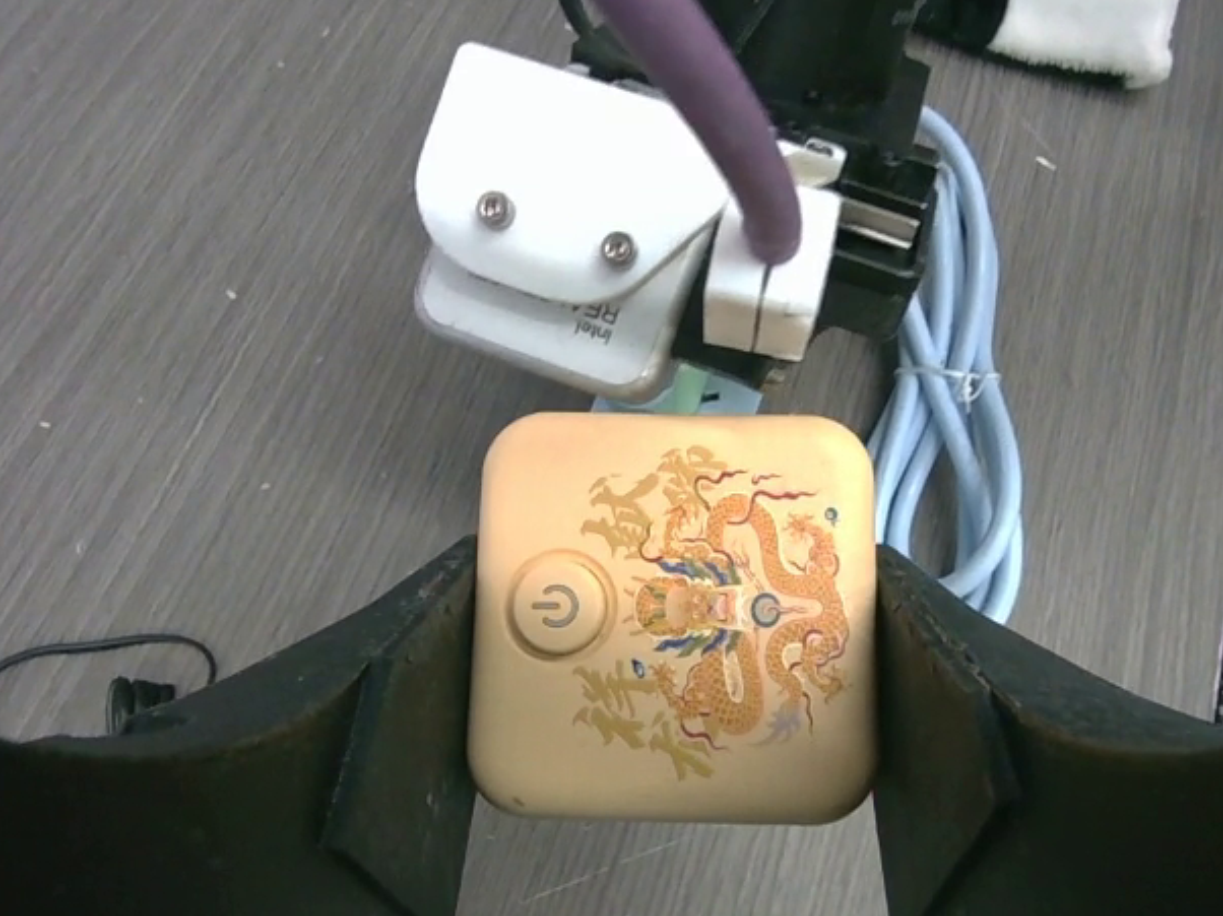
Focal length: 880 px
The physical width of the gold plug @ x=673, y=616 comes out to 5 centimetres.
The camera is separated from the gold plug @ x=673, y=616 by 12 centimetres.
